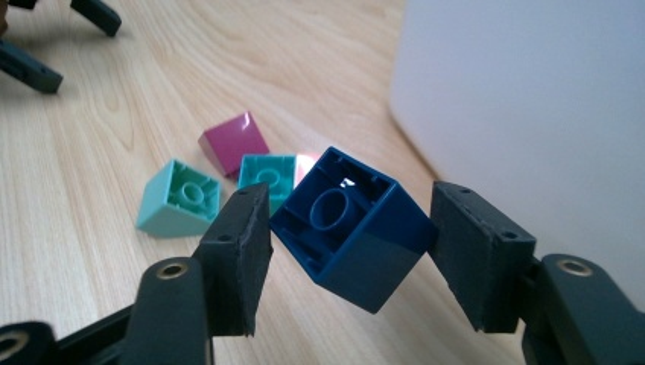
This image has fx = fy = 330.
If you measured straight from the magenta block @ (233, 142) to the point at (32, 174) with a ruler, what would you get?
The straight-line distance between the magenta block @ (233, 142) and the point at (32, 174) is 5.2 inches.
Distance of the point at (603, 329) relative to the point at (521, 81)?
Measured in 3D, the distance from the point at (521, 81) to the point at (603, 329) is 4.3 inches.
Which one is less deep in the scene, the point at (603, 329) or the magenta block @ (233, 142)?
Of the point at (603, 329) and the magenta block @ (233, 142), the shallower in depth is the point at (603, 329).
depth check: the point at (49, 78) vs the point at (539, 76), which is farther
Of the point at (49, 78) and the point at (539, 76), the one farther from the camera is the point at (49, 78).
Could you figure out which of the point at (355, 47) and the point at (413, 55) is farther away?
Checking the point at (355, 47) against the point at (413, 55), the farther from the camera turns out to be the point at (355, 47).
